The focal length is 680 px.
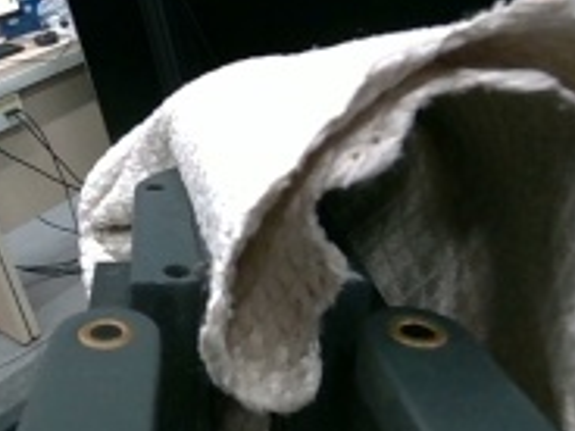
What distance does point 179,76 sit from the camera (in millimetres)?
1540

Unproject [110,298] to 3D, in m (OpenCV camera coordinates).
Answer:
(-0.022, 0.010, 0.083)

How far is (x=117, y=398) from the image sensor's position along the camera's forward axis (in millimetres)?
61

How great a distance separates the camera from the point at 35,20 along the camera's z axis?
1964 millimetres

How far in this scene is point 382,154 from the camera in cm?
7.7

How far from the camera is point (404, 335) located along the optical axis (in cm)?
7.7

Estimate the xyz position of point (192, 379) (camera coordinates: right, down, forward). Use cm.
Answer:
(-1.1, 1.9, 8.0)

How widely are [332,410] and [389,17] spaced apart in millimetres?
1247

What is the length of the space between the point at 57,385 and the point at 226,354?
1.8cm

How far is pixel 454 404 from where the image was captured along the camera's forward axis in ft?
0.21

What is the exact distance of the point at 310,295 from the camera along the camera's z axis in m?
0.08

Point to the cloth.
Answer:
[520,192]

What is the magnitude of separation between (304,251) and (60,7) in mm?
2137

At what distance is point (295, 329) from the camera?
76mm

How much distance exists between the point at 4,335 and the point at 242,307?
80.41 inches
